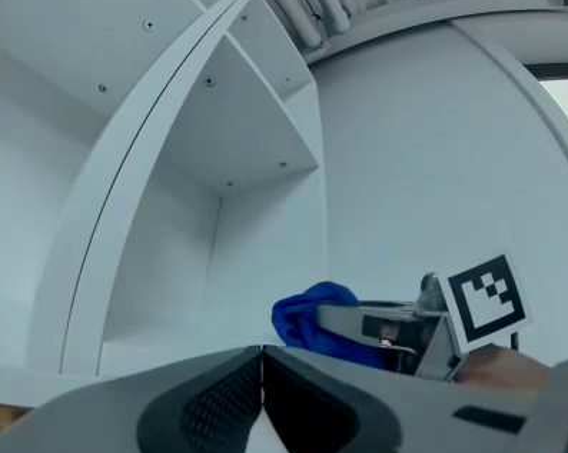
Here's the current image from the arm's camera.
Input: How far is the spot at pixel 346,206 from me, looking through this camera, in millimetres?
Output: 736 millimetres from the camera.
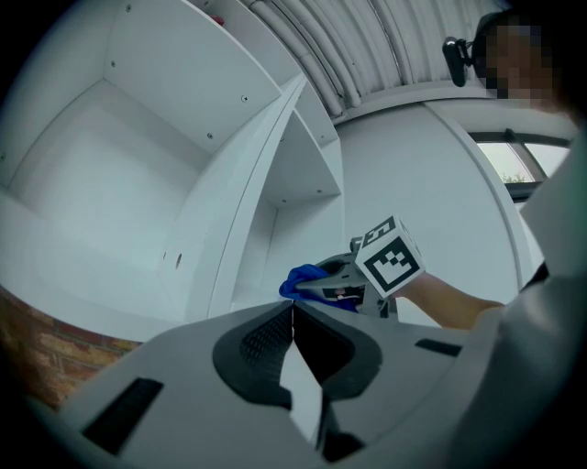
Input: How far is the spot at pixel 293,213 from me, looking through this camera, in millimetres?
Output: 459 millimetres from the camera.
